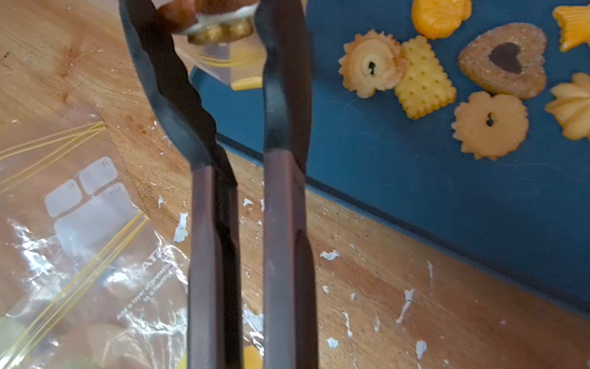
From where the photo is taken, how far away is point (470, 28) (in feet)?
0.938

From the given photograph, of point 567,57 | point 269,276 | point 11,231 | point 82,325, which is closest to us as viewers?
point 269,276

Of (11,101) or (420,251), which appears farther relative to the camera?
(11,101)

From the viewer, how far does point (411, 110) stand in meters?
0.268

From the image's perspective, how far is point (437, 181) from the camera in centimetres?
26.1

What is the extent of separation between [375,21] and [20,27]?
29.2cm

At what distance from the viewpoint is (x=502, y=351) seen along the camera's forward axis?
0.237m

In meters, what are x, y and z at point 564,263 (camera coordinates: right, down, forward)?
(0.155, 0.044, 0.246)

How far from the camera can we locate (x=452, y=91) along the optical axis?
267 mm

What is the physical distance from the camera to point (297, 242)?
3.30 inches

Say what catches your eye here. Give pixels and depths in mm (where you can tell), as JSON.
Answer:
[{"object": "brown star cookie", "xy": [217, 0]}, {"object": "blue tray", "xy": [555, 280], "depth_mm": 244}]

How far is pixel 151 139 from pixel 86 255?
0.292 feet

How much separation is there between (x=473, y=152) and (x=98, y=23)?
29.8cm

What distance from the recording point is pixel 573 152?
10.31 inches

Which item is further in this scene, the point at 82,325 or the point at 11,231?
the point at 11,231

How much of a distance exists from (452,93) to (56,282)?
0.932 feet

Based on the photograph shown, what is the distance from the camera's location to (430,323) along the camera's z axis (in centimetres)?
24.3

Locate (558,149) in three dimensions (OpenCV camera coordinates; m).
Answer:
(0.161, -0.020, 0.263)
